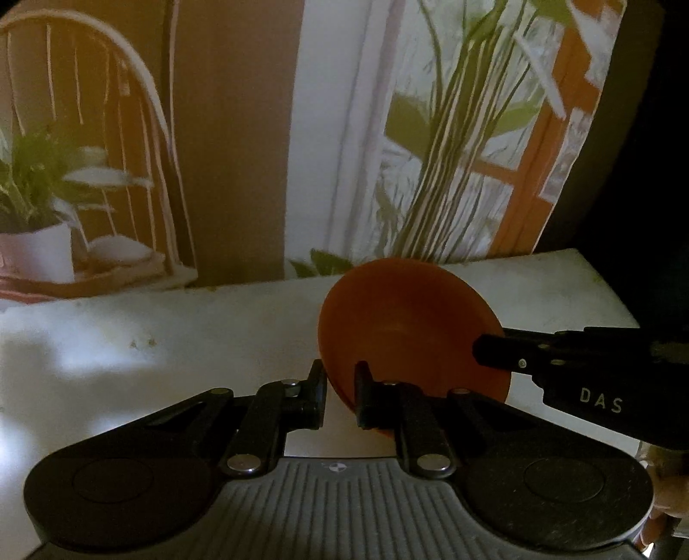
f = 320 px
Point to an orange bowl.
[409, 328]
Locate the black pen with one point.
black pen not found
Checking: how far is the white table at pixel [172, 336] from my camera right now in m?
0.236
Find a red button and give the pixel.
not in the image
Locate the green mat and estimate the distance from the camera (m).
not found
